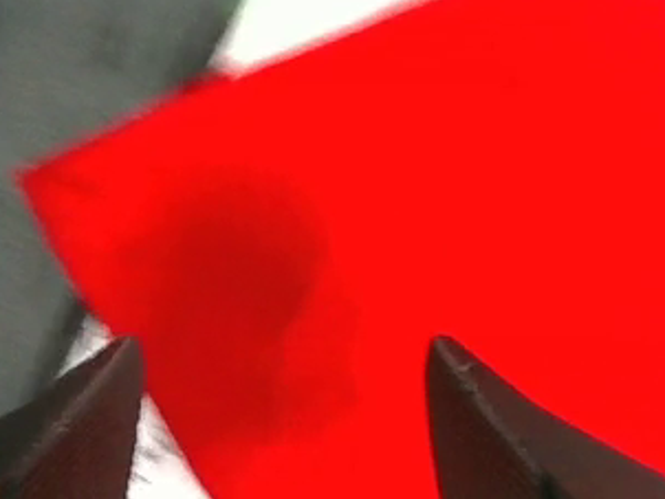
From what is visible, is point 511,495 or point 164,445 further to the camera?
point 164,445

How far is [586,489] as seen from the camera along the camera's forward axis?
84 mm

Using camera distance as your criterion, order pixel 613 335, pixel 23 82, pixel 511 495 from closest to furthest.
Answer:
pixel 511 495, pixel 23 82, pixel 613 335

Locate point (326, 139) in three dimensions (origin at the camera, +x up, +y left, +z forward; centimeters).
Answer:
(2.3, 0.1, 18.0)

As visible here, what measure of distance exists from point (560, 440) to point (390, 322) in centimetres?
9.0

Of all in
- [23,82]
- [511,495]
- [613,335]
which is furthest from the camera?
[613,335]

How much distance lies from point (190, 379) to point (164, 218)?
3.5cm

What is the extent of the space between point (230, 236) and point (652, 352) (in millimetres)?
98

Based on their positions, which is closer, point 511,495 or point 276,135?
point 511,495

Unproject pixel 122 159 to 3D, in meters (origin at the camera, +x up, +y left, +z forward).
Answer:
(0.018, 0.043, 0.174)

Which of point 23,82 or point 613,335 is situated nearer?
point 23,82

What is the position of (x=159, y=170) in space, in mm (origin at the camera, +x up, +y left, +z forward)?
(16, 35, 176)

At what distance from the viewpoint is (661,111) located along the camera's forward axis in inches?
7.36

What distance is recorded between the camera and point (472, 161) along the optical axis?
0.185 metres

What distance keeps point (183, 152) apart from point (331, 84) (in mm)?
34

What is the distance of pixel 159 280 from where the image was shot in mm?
179

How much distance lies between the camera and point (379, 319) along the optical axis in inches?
7.36

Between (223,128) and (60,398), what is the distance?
0.080 metres

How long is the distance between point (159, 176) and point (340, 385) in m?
0.059

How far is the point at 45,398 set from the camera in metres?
0.112

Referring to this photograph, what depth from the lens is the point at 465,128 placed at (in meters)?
0.184

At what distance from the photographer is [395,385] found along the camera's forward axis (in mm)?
190

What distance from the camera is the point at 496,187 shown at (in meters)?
0.186
